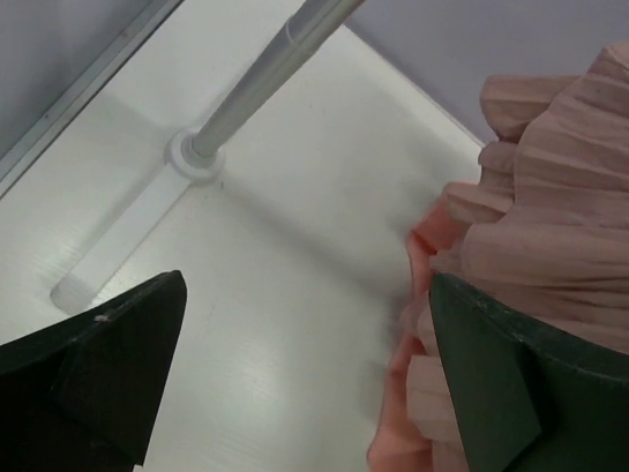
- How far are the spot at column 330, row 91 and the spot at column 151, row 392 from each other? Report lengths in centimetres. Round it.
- 51 cm
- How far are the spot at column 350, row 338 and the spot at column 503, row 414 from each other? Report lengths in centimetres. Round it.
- 43 cm
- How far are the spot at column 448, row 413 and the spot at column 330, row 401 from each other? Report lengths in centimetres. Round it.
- 14 cm
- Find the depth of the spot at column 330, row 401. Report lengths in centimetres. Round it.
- 49 cm
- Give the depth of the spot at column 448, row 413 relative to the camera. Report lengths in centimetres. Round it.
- 39 cm
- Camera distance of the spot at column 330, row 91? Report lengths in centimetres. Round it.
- 57 cm
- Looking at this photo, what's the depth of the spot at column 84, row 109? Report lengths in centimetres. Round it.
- 45 cm
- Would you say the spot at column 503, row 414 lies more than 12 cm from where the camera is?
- nope
